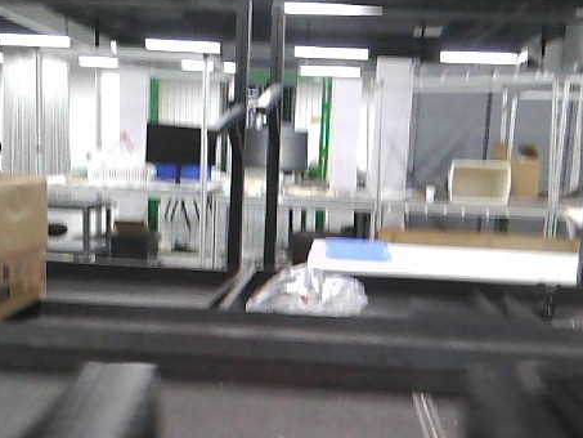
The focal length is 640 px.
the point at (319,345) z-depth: 37.8 inches
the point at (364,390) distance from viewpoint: 37.6 inches
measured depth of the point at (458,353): 37.1 inches
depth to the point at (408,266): 85.5 inches
